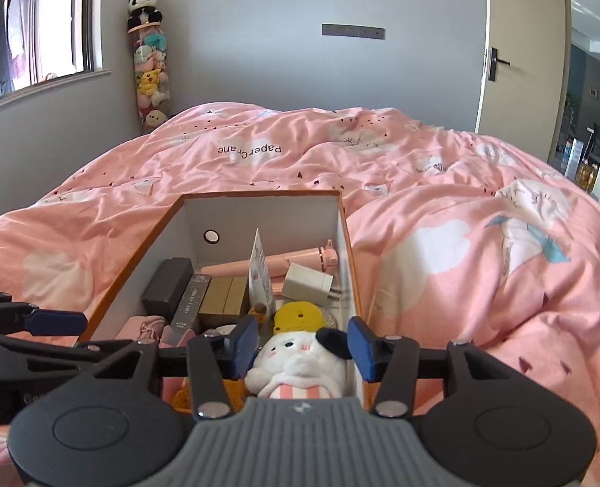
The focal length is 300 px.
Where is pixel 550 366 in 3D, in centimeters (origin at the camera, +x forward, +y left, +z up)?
(17.0, -20.6, -10.0)

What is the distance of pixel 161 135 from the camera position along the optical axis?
91.6 centimetres

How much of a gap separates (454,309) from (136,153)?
2.918 ft

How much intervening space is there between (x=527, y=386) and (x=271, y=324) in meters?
0.27

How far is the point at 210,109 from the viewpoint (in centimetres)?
124.7

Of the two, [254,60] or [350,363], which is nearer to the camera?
[350,363]

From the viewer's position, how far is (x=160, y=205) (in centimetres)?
52.7

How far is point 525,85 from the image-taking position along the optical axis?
1.54m

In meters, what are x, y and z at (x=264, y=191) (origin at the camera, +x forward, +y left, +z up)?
(0.389, 0.046, 0.068)

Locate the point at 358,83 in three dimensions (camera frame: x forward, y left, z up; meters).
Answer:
(1.897, -0.408, 1.128)

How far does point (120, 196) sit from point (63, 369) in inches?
20.27

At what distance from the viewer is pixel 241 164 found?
2.396 ft

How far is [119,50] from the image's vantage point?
1600 millimetres

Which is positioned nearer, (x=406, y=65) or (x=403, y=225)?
(x=403, y=225)

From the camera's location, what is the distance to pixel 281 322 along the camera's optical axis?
1.007ft

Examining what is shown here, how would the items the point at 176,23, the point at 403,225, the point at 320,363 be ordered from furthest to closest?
the point at 176,23
the point at 403,225
the point at 320,363

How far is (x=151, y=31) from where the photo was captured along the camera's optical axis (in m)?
1.64

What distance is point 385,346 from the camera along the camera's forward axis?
0.306 feet

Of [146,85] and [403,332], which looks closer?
[403,332]

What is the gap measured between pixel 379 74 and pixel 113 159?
5.953ft

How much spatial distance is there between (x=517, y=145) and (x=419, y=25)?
1161 millimetres

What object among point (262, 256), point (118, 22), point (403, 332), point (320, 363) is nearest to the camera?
point (320, 363)

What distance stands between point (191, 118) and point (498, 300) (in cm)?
126.0
